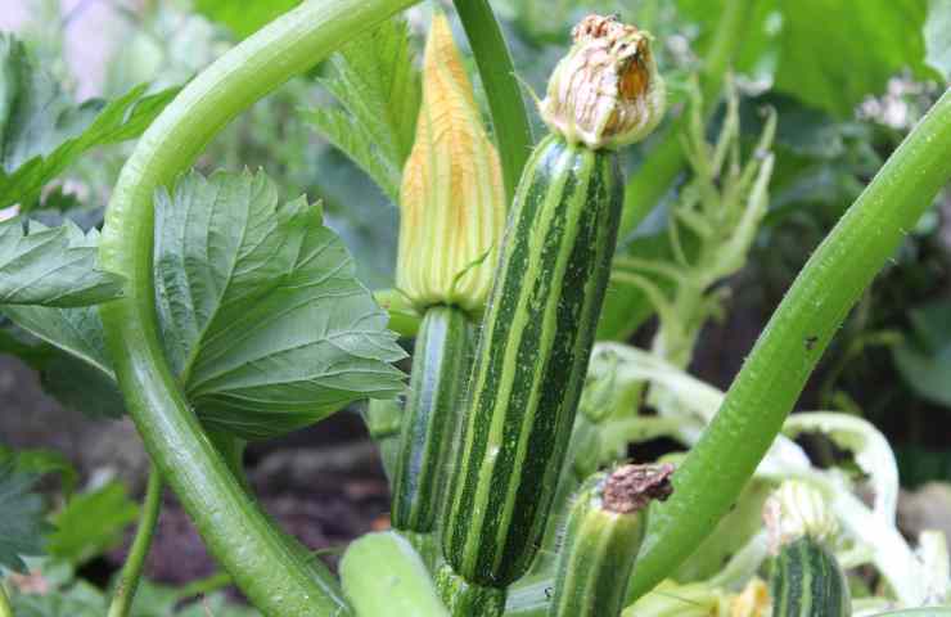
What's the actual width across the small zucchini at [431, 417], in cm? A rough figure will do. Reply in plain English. The real width of the small zucchini at [431, 417] is roughly 2 centimeters.
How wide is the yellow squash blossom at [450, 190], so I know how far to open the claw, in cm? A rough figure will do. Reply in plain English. The width across the yellow squash blossom at [450, 190] works out to 4 centimeters.
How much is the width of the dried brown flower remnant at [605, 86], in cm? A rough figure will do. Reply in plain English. The width of the dried brown flower remnant at [605, 86] is 4 centimeters.
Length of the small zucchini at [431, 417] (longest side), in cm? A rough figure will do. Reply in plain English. From one end to the other, the small zucchini at [431, 417] is roughly 8 centimeters.
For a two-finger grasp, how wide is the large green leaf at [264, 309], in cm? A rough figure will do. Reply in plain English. The physical width of the large green leaf at [264, 309] comes out to 10 centimeters.
